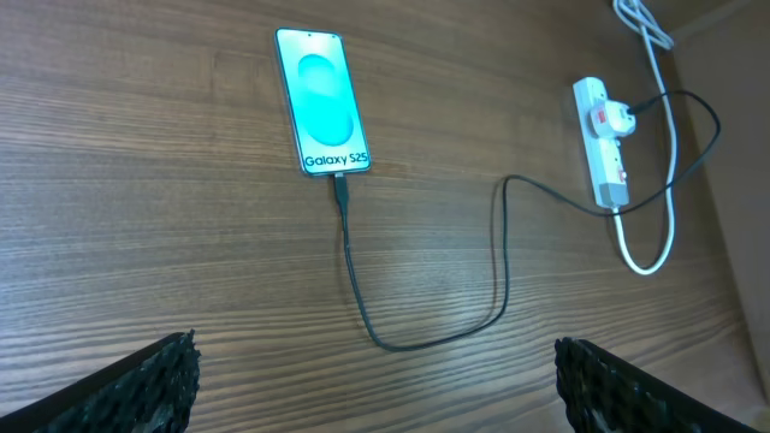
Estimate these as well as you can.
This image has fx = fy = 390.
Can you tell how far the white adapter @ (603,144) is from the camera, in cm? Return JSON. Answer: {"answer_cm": 58}
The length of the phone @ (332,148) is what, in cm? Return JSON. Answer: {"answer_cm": 14}
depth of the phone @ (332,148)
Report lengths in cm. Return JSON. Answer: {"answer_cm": 36}
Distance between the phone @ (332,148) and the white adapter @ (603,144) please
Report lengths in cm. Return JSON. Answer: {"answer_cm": 43}
